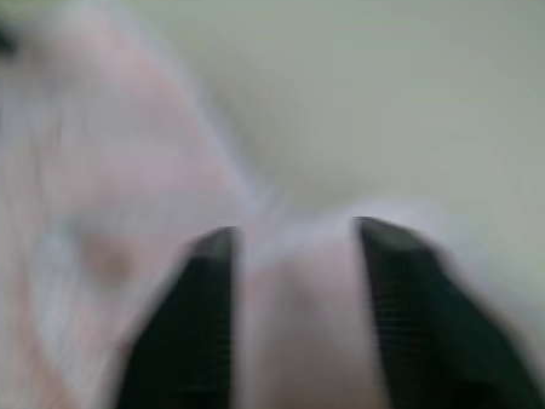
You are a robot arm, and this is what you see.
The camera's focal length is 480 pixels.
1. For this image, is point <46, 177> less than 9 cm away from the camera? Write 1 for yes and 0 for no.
0
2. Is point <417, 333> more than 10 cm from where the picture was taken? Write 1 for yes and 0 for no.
0
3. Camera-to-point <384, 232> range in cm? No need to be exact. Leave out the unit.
9
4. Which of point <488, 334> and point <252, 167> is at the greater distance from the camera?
point <252, 167>
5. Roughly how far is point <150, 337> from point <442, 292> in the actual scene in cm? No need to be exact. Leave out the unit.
4
